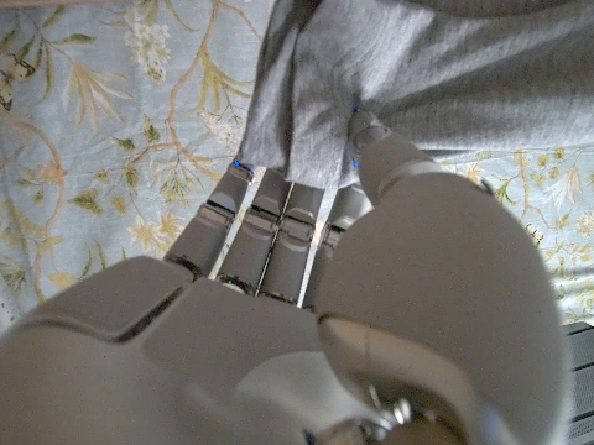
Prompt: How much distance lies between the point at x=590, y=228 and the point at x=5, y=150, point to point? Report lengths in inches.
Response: 52.7 inches

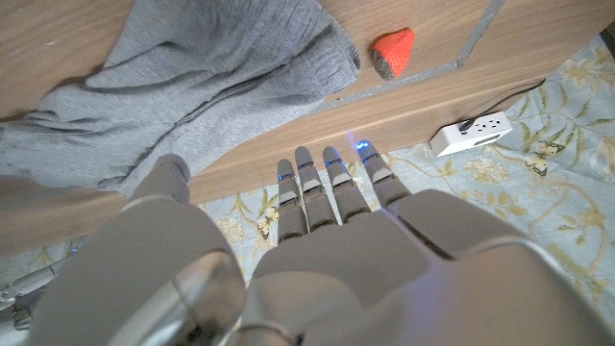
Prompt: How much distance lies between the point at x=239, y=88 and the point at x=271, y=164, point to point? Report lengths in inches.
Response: 10.4 inches

